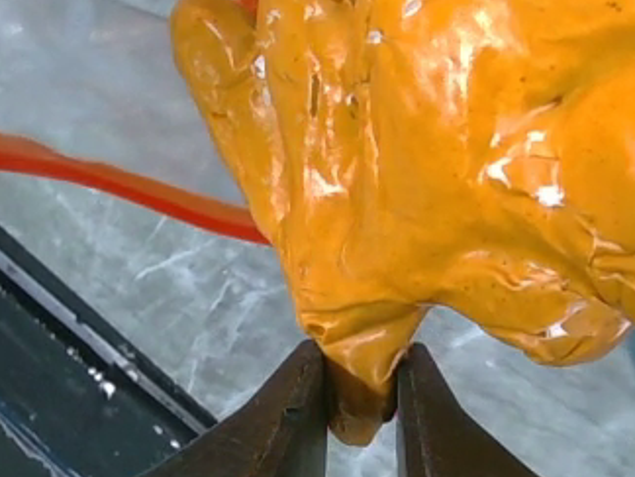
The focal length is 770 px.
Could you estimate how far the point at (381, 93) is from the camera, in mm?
106
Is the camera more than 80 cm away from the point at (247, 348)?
No
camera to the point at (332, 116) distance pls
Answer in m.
0.12
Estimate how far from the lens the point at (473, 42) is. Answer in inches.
4
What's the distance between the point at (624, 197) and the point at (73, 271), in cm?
34
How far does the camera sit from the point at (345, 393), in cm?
13
